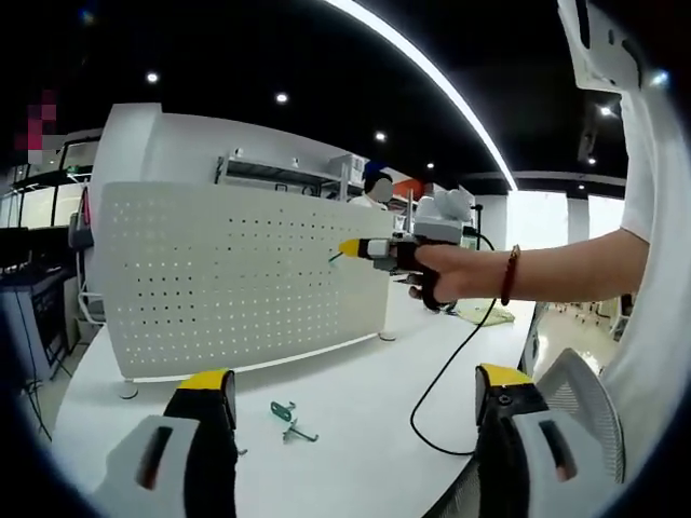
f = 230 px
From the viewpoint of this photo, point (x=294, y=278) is 477 mm away.
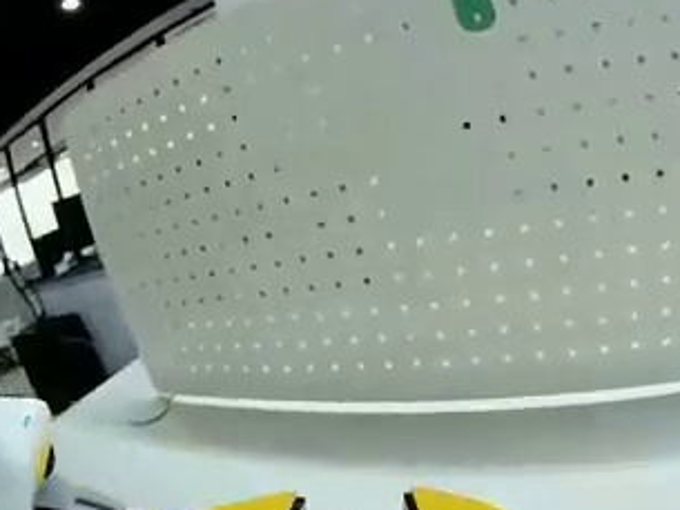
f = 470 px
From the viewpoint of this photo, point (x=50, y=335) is 2264 mm away.
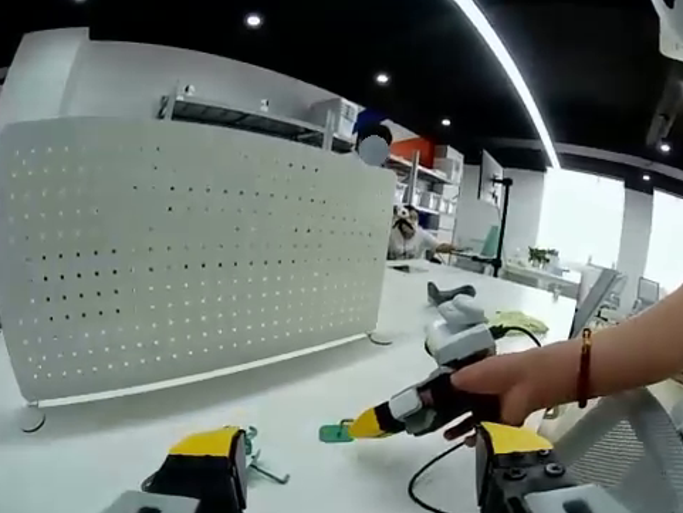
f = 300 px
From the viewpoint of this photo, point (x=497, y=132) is 4515 mm away.
